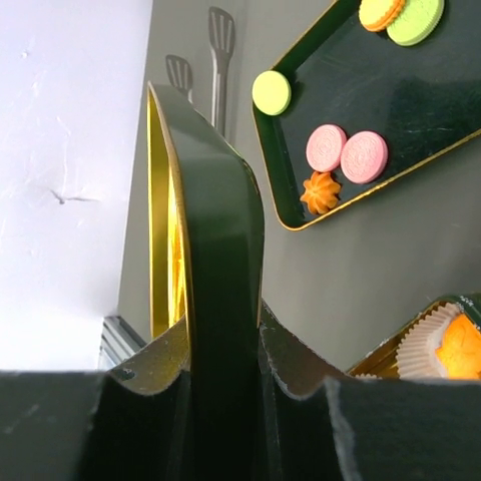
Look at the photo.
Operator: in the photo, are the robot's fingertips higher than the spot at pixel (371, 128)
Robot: no
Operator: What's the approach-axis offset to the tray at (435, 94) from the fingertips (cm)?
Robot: 19.9 cm
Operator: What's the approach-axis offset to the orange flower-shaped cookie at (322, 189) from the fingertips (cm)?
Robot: 19.8 cm
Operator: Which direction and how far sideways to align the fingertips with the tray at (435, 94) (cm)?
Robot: right: 15.4 cm
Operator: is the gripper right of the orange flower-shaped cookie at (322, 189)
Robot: no
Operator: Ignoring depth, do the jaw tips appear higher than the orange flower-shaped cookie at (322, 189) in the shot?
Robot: no
